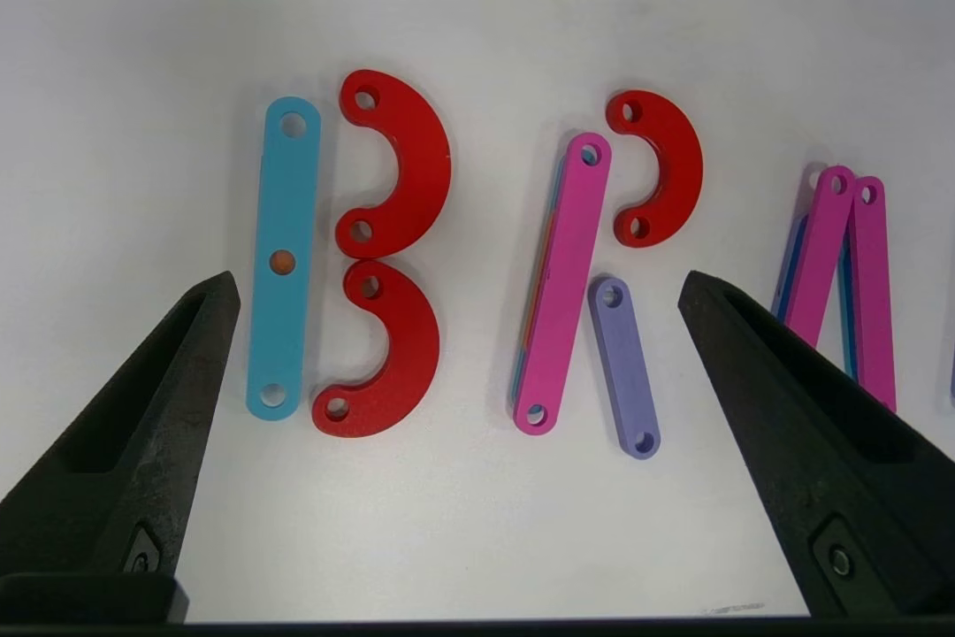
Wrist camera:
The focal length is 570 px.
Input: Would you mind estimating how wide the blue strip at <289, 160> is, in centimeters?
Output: 2.0 centimeters
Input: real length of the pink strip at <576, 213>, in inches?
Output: 5.2 inches
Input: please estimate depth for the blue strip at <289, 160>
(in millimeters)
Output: 209 millimeters
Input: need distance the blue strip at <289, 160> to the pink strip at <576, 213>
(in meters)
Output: 0.120 meters
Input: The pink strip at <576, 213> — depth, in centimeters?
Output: 24.2 centimeters
